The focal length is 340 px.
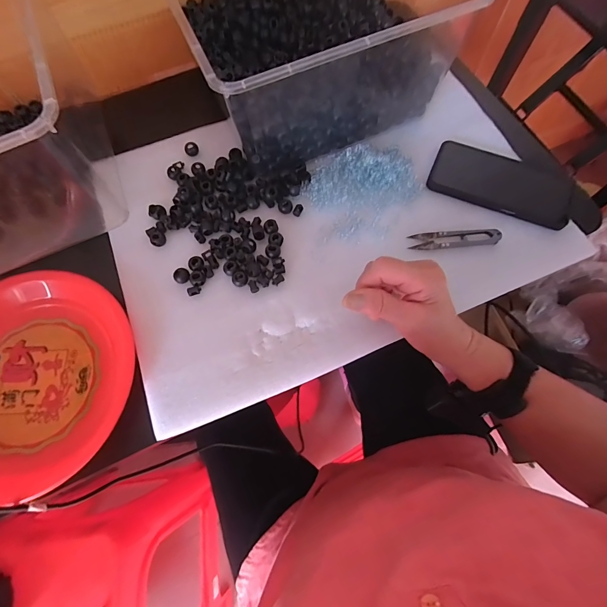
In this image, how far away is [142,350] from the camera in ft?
1.187

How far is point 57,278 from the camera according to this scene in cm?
36.9

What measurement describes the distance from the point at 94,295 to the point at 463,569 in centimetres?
41.4

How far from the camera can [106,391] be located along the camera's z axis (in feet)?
1.164

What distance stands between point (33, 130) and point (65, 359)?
0.232 m

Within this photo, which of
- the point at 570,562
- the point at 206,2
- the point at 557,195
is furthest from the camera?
the point at 206,2

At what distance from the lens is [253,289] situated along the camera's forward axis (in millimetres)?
379

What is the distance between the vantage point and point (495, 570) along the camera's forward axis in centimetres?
22.2

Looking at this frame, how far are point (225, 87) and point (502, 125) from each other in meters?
0.360

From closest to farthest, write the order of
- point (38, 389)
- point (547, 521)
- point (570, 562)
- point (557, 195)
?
point (570, 562) < point (547, 521) < point (38, 389) < point (557, 195)

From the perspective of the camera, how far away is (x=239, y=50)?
0.439 metres

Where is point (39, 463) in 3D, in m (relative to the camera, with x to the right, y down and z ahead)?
(-0.258, 0.156, 0.329)

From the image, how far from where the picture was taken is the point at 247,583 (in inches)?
17.31

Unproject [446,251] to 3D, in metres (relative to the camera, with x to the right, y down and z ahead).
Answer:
(0.168, -0.061, 0.394)

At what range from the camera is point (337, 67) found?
450 mm

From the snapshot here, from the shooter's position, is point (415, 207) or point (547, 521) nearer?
point (547, 521)

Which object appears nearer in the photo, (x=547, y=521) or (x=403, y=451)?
(x=547, y=521)

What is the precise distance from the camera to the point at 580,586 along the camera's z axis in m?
0.198

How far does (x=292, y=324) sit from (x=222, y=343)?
0.079 meters

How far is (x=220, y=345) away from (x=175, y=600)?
0.893m

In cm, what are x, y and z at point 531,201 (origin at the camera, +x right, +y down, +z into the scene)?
(27.2, -12.1, 40.4)

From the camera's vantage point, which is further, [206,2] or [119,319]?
[206,2]

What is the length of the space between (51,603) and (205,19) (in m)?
0.865
